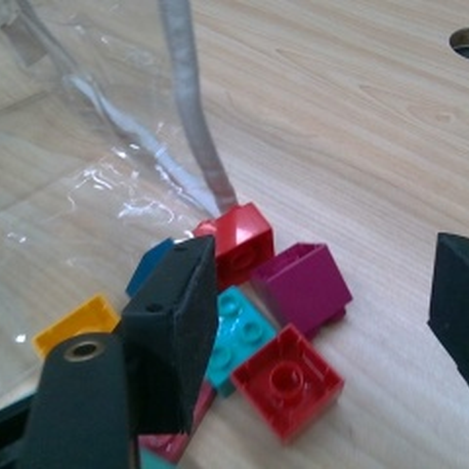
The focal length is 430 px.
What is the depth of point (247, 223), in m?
0.190
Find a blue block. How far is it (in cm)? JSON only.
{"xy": [245, 329], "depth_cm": 17.1}
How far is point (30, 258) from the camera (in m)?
0.219
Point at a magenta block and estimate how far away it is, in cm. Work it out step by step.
Location: (299, 284)
Opposite edges: (281, 254), (326, 322)
Size in pixels = √((326 - 281)² + (322 - 254)²) = 82 px
Actual size ≈ 3.6 cm
Depth = focal length · actual size / size in pixels = 430 · 3.6 / 82 = 18.9 cm
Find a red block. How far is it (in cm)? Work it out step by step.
Location: (288, 382)
Opposite edges: (261, 350), (315, 414)
Size in pixels = √((315 - 261)² + (414 - 350)²) = 84 px
Actual size ≈ 3.1 cm
Depth = focal length · actual size / size in pixels = 430 · 3.1 / 84 = 15.9 cm
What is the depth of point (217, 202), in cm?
20.4
